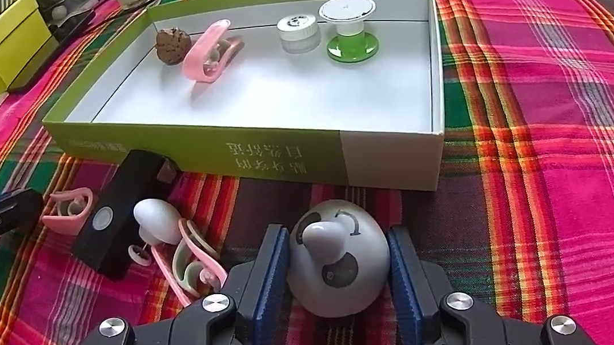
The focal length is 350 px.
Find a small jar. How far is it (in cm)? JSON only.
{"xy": [299, 31], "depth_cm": 21.6}
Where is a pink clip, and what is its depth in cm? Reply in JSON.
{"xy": [209, 53], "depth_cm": 21.9}
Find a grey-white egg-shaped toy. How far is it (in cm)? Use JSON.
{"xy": [340, 249], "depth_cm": 10.9}
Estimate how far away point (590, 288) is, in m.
0.10
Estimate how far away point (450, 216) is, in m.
0.14
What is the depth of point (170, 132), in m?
0.15
